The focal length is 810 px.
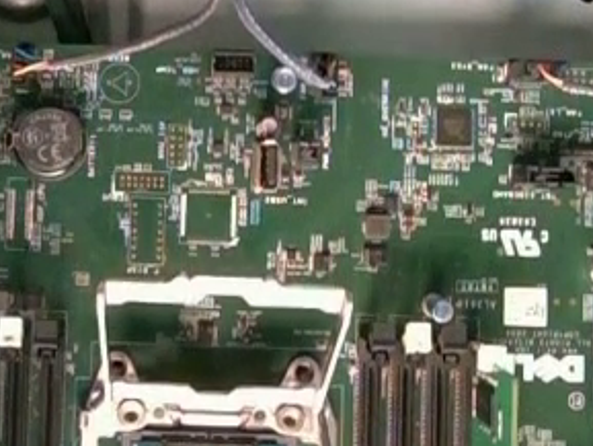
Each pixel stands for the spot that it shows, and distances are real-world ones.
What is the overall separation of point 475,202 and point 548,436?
73 millimetres

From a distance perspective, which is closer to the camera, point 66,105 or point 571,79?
point 66,105

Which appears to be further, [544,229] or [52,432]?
[544,229]

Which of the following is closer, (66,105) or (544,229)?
(66,105)

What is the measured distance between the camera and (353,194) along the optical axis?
0.827 ft

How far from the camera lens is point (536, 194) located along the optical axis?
0.260 m

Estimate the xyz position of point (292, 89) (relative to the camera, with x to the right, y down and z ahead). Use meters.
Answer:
(-0.002, -0.041, 0.247)

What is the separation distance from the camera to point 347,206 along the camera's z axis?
25.2cm

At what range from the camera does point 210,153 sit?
0.804ft

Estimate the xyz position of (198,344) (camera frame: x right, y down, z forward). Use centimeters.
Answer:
(-3.0, 3.6, 24.7)

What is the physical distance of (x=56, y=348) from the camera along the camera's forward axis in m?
0.226

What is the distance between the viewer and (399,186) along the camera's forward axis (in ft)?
0.833

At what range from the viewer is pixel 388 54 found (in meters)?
0.252

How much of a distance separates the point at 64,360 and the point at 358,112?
116 millimetres

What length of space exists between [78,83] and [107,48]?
0.053 feet

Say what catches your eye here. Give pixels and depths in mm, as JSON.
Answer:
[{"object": "cpu cover", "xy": [152, 294], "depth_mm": 243}]

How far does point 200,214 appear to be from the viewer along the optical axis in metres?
0.245

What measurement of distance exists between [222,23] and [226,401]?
4.60 inches
